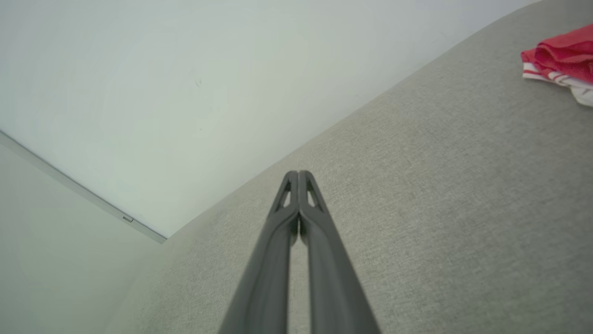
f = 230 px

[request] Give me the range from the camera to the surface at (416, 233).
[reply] 19.1cm
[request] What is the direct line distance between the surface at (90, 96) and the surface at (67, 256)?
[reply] 52.6cm
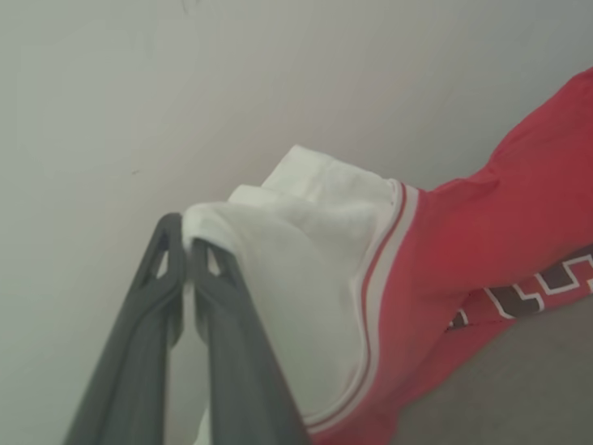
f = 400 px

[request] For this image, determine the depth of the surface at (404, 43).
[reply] 37.5cm
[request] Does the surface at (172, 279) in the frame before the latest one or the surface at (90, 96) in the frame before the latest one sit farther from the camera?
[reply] The surface at (90, 96) in the frame before the latest one
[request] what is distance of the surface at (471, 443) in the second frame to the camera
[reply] 25.1cm
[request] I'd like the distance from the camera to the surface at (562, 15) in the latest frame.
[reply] 44.2cm
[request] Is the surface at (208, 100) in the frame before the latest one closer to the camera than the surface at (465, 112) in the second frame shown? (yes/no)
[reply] No
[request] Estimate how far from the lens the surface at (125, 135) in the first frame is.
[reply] 71.9cm
